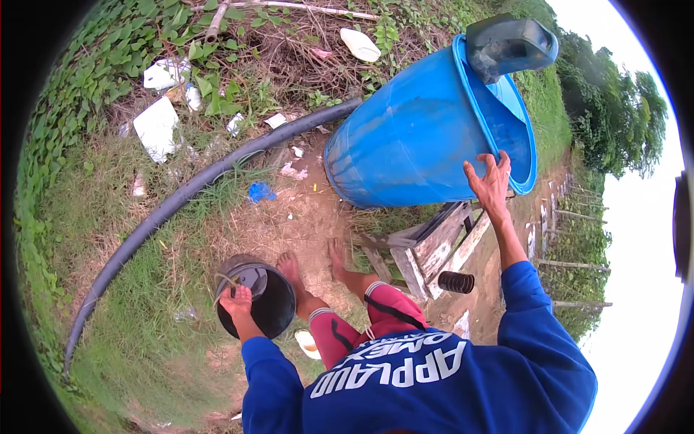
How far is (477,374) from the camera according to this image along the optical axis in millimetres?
179

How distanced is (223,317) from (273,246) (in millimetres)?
502

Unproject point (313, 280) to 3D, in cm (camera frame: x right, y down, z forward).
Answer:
(-21.1, 30.1, 120.0)

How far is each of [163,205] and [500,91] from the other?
55.46 inches

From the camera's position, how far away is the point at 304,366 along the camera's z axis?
122.0 centimetres

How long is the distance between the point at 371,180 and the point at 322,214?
0.421m

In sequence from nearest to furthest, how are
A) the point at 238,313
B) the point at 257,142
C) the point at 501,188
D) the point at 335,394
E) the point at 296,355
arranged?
the point at 335,394, the point at 501,188, the point at 238,313, the point at 257,142, the point at 296,355

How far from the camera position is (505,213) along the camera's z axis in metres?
0.385

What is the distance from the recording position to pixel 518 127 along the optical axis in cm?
69.8

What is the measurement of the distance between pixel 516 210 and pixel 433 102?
4.026m

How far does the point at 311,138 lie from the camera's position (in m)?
1.154

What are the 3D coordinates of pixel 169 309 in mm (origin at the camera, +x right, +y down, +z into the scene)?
(-771, 351, 651)

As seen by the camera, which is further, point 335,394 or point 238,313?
point 238,313

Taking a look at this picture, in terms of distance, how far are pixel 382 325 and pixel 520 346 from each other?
18.07 inches

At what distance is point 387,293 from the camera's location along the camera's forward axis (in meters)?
0.702

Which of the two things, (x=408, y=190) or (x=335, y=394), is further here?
(x=408, y=190)

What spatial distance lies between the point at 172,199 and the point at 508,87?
4.806ft

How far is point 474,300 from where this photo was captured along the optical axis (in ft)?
8.833

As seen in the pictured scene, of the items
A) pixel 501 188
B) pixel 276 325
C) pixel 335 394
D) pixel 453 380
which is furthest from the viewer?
pixel 276 325

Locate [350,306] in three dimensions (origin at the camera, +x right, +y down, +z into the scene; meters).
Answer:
(-0.007, 0.506, 1.359)

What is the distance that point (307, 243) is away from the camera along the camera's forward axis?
1166 millimetres

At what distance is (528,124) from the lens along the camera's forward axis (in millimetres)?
646
